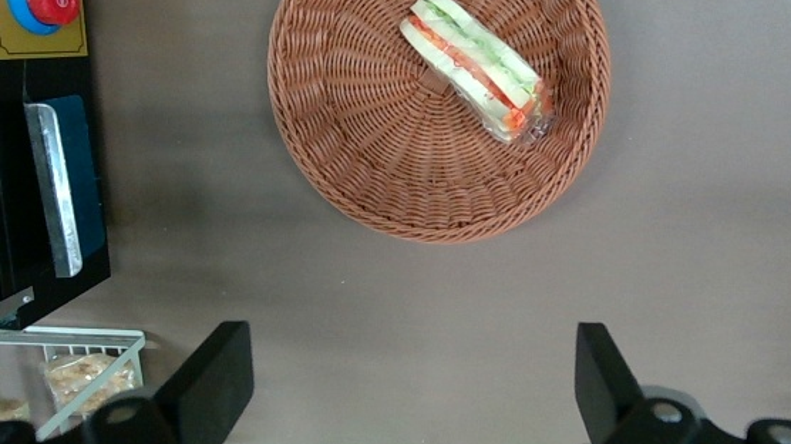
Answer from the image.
Before approaching the basket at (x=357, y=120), the arm must first move 8.2cm left and 2.3cm up.
The axial distance from the jaws to the basket is 37.3cm.
